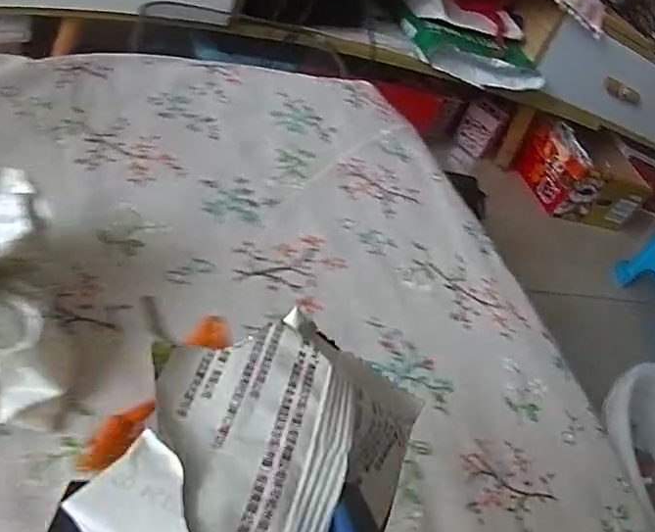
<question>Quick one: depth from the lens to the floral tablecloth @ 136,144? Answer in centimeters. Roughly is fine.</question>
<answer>~32 centimeters.</answer>
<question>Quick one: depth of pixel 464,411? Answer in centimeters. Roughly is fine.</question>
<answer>~28 centimeters.</answer>
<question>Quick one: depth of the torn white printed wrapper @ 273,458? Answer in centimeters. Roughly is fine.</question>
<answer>~11 centimeters.</answer>
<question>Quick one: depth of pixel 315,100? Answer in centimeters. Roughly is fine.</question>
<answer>~43 centimeters.</answer>
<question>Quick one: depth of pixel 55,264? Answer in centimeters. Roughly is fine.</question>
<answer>~24 centimeters.</answer>
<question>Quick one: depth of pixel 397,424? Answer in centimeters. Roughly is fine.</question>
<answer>~15 centimeters.</answer>
